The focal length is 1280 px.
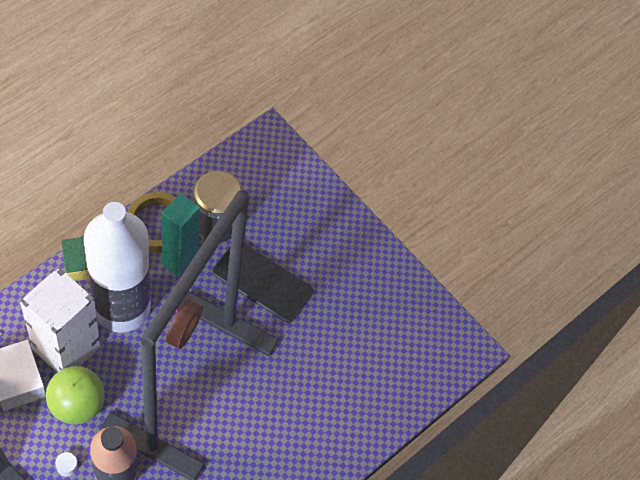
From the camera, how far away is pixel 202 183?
1.965 meters

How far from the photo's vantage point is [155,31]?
3.145 m

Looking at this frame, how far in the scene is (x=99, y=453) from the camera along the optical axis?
1743 mm

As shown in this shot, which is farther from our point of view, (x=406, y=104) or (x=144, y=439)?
(x=406, y=104)

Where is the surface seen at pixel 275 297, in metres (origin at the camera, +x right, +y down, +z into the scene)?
(-0.070, 0.090, 2.004)

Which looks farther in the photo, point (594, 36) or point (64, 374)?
point (594, 36)

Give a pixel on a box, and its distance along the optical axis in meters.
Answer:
[180, 234], 1.875 meters

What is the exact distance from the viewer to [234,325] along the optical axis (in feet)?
6.468

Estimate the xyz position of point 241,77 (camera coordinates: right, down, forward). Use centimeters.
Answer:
(-19.0, -39.4, 311.2)

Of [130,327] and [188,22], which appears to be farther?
[188,22]

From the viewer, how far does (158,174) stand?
9.737 feet

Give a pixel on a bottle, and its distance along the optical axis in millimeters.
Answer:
[114, 454], 1736 millimeters

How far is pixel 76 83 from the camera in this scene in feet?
10.023

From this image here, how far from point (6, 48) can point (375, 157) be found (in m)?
0.923

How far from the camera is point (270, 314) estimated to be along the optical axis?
1.999m

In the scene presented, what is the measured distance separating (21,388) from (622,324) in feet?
2.801

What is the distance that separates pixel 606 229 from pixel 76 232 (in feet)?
4.041

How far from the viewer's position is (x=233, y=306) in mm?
1900

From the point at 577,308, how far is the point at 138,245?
144.6 cm
